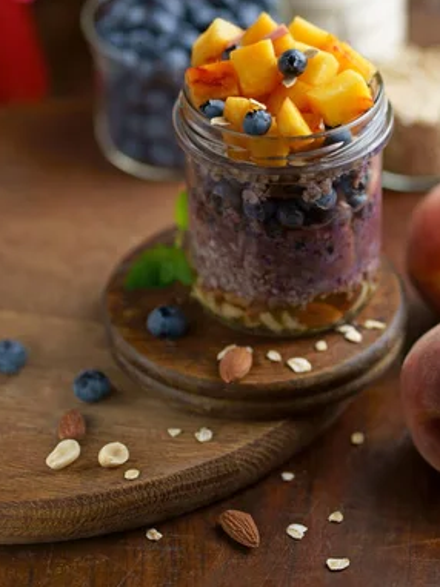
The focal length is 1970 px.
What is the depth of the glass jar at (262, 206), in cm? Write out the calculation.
Edge pixels: (378, 77), (220, 319)
True span ≈ 11.5 cm
Apparent span = √((378 − 220)² + (319 − 77)²) = 289 px
Distance from the camera = focal length × true span ÷ apparent span = 1970 × 11.5 ÷ 289 = 78.4 cm
